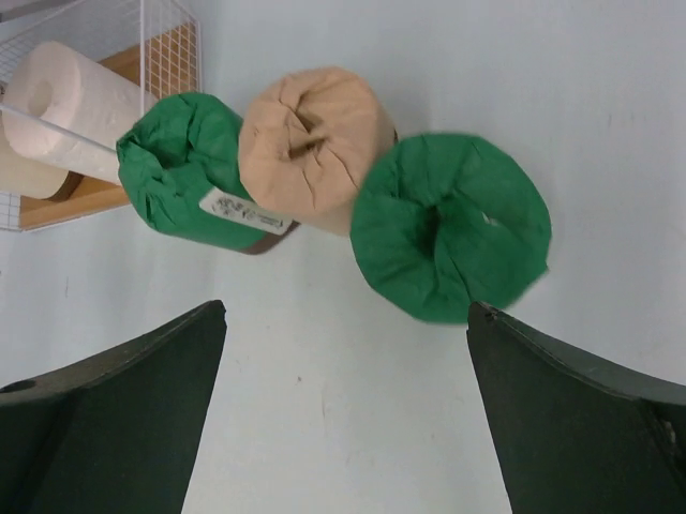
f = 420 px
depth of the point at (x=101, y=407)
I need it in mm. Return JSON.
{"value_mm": 75}
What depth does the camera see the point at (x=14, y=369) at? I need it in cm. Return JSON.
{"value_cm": 54.2}
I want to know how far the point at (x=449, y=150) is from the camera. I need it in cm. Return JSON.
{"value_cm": 23.2}
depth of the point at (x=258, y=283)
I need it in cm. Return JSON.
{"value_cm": 41.0}
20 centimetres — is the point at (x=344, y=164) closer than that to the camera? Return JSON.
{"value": false}
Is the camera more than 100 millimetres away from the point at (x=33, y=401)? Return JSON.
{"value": false}
